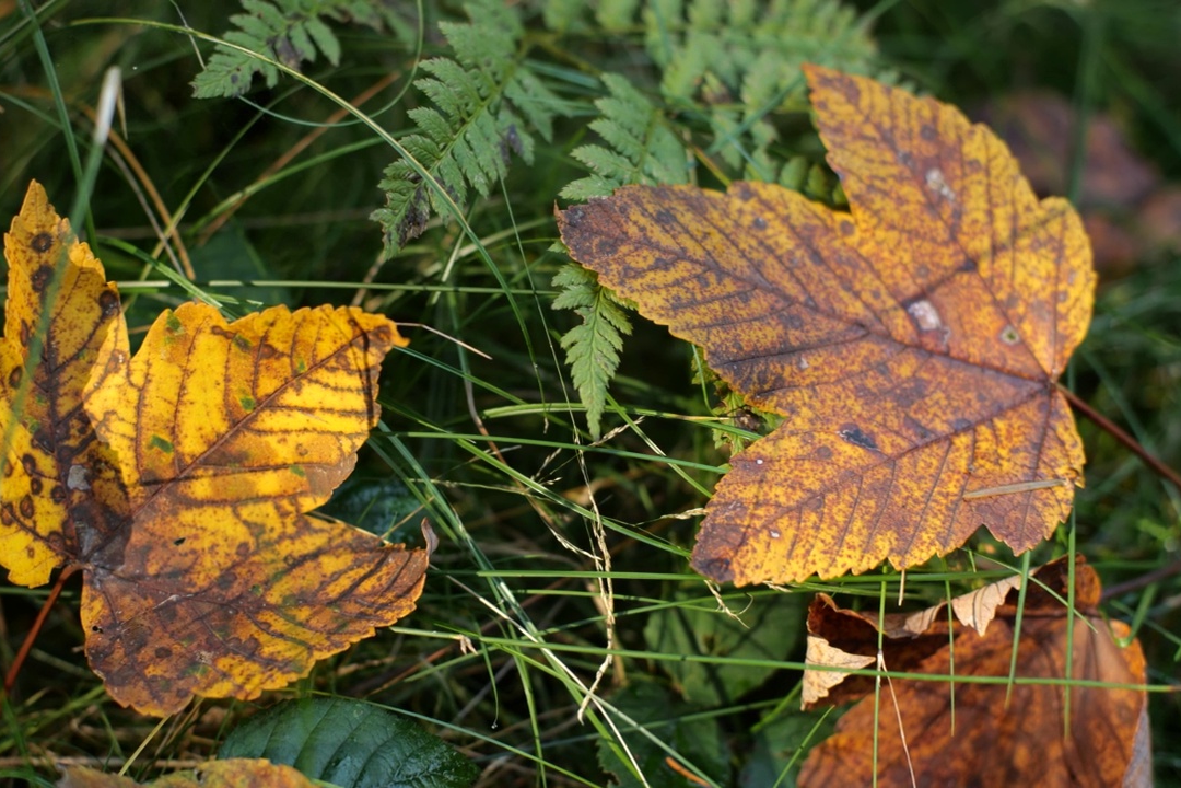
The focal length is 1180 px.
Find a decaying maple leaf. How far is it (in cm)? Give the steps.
Position in the image: (869, 339)
Edge pixels: (769, 184), (1017, 549)
Span in the image = sqrt((1017 - 769)^2 + (549 - 184)^2) = 441 px
Physical span: about 10.3 cm
Distance from the camera = focal length * physical span / span in the image = 1180 * 10.3 / 441 = 27.6 cm
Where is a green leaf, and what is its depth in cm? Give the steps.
Position in the image: (350, 744)
Edge pixels: (233, 731), (479, 769)
Span in the image = sqrt((479 - 233)^2 + (769 - 731)^2) = 249 px
Physical span: about 5.4 cm
Distance from the camera = focal length * physical span / span in the image = 1180 * 5.4 / 249 = 25.6 cm
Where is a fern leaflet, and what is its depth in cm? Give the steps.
Position in the image: (591, 337)
Edge pixels: (584, 268), (600, 433)
Span in the image = sqrt((600 - 584)^2 + (433 - 268)^2) = 166 px
Physical span: about 3.7 cm
Distance from the camera = focal length * physical span / span in the image = 1180 * 3.7 / 166 = 26.3 cm
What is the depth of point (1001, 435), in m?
0.279
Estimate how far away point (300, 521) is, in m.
0.251
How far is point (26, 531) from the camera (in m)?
0.251
